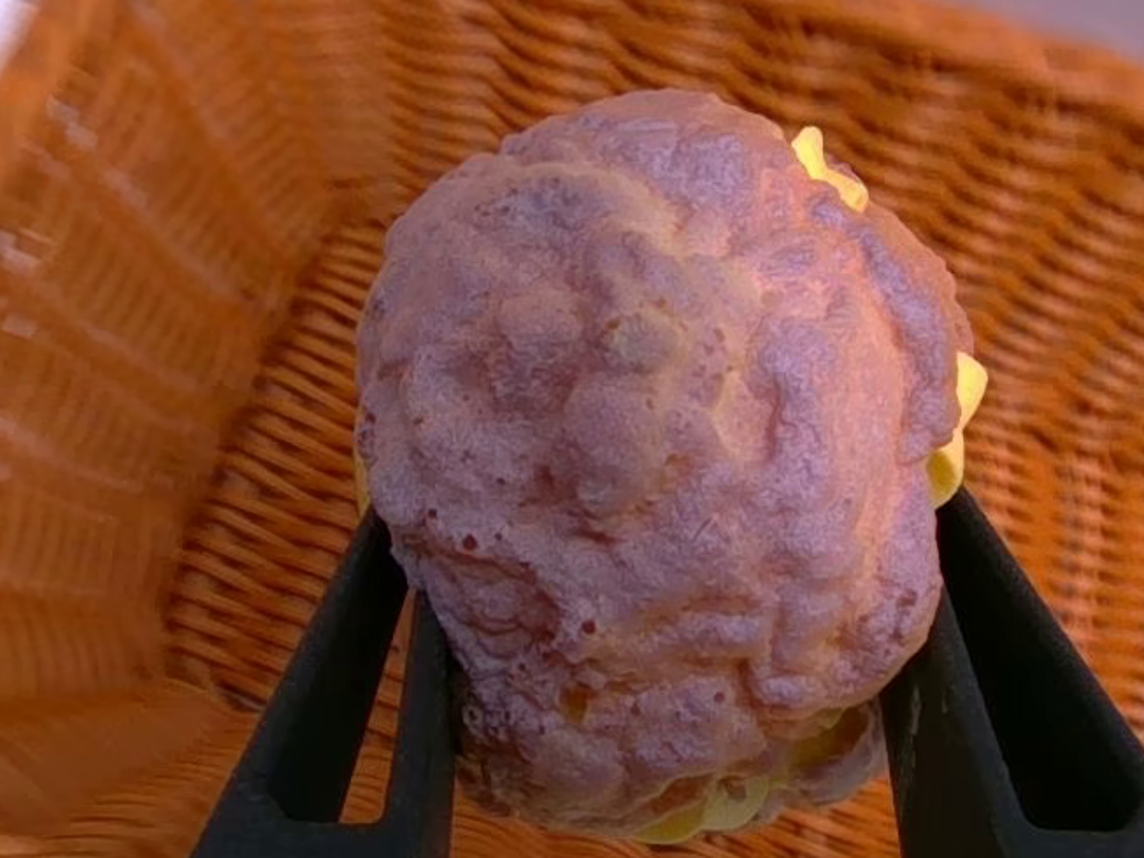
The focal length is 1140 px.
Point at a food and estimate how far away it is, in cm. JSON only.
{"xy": [653, 460], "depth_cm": 7.9}
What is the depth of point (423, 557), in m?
0.091
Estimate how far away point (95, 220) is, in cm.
20.2
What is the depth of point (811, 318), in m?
0.084
